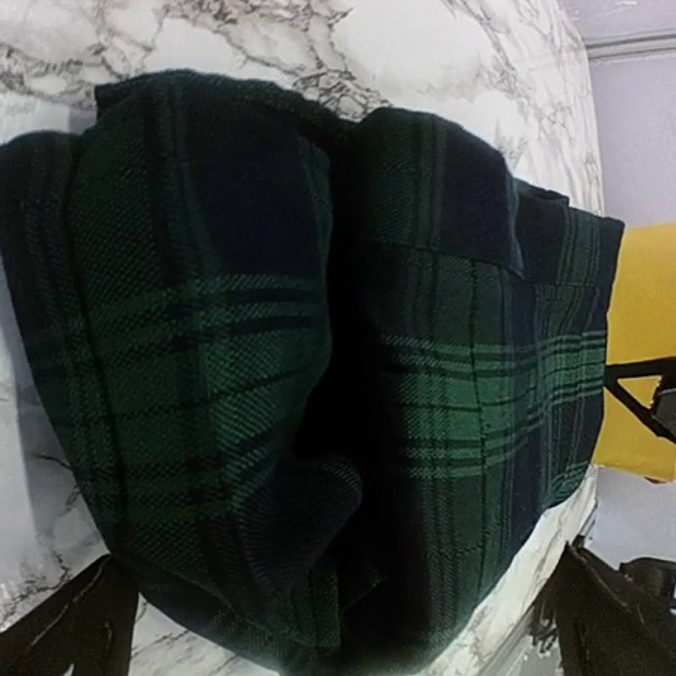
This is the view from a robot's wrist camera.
How much farther forward along the gripper's pointing direction is the dark green-and-navy plaid garment at (315, 336) than the fingertips? About 0.037 metres.
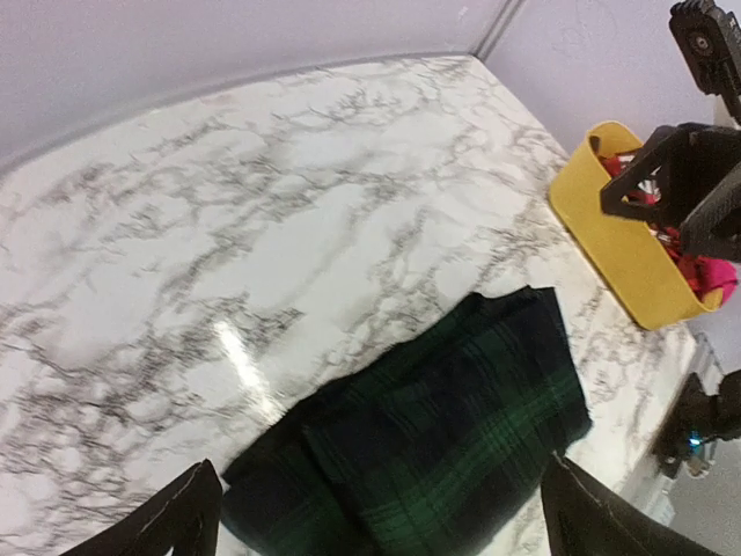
How much farther forward along the gripper's pointing direction is the dark green-and-navy plaid garment at (412, 454) than the fingertips? About 0.119 metres.
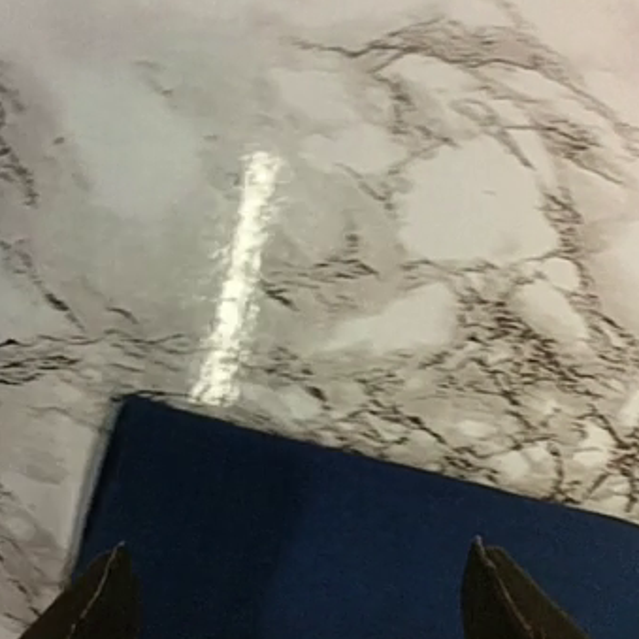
How much farther forward along the gripper's pointing direction is the navy cloth at (296, 566) than the fingertips? About 0.043 metres.
